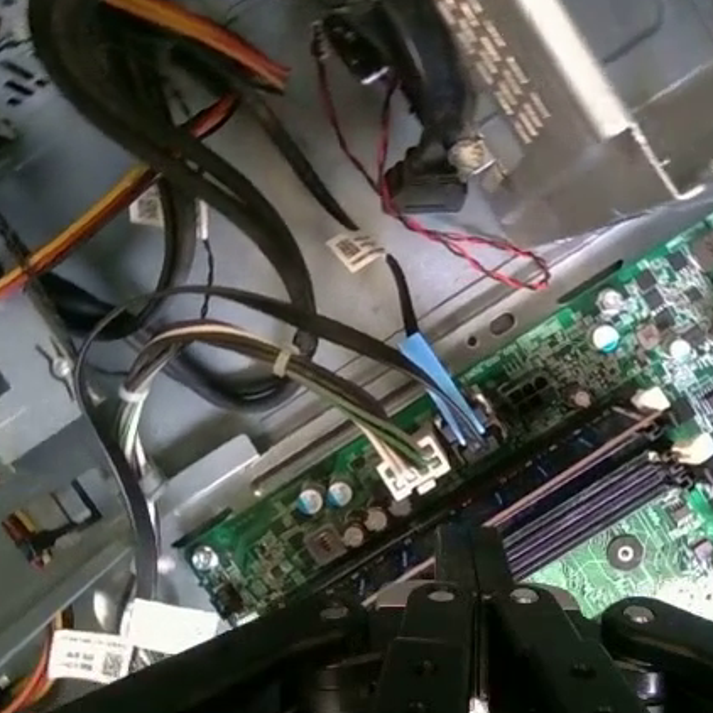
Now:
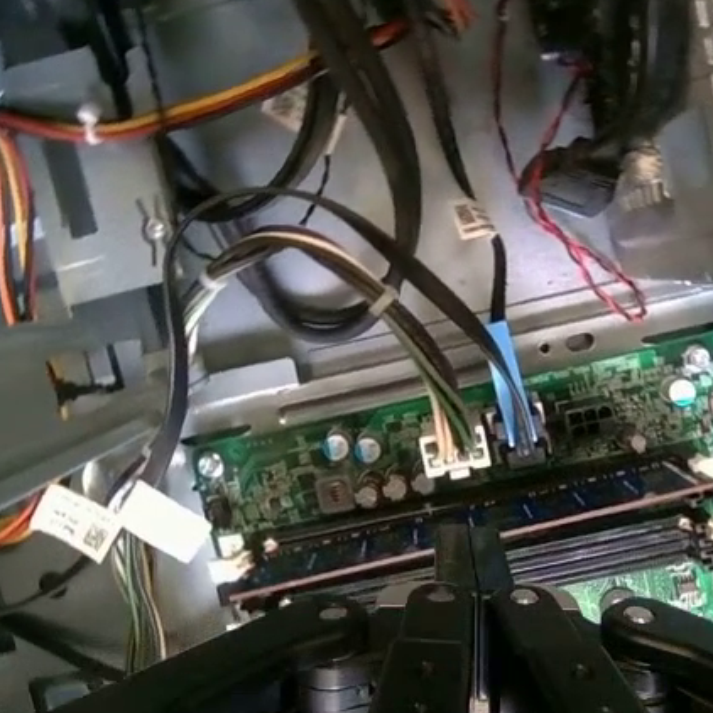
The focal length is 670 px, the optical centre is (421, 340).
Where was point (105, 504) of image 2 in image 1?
[116, 630]
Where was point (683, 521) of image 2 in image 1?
[651, 455]
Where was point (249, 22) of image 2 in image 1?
[96, 143]
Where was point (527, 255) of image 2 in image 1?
[427, 262]
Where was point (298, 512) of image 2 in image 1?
[300, 573]
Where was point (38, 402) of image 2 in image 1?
[9, 562]
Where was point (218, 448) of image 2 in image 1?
[207, 540]
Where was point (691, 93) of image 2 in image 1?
[474, 81]
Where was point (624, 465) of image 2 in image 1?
[578, 423]
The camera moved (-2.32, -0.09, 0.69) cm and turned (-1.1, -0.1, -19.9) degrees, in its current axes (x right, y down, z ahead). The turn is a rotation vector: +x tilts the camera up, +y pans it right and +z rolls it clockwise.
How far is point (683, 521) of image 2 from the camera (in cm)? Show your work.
Match in image 1: (651, 455)
Lens distortion: small
Without the rotation = (651, 455) rotated by (1.1, 0.1, 19.9) degrees = (601, 513)
Shift in x = 601 - 683 = -82 px
Pixels from centre = 601 - 421 = 180 px
Depth = (focal length · move right - pixels from centre · move ahead) / shift = (670 · (-2.32) - 180 · 0.69) / (-82) = (-1554.4 - 124.2) / (-82) = -1678.6 / (-82) = 20.5 cm
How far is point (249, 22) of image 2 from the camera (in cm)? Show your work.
Match in image 1: (96, 143)
Lens distortion: small
Without the rotation = (96, 143) rotated by (1.1, 0.1, 19.9) degrees = (184, 30)
Shift in x = 184 - 249 = -65 px
Pixels from centre = 184 - 421 = -237 px
Depth = (focal length · move right - pixels from centre · move ahead) / shift = (670 · (-2.32) - (-237) · 0.69) / (-65) = (-1554.4 - (-163.53)) / (-65) = -1390.87 / (-65) = 21.4 cm
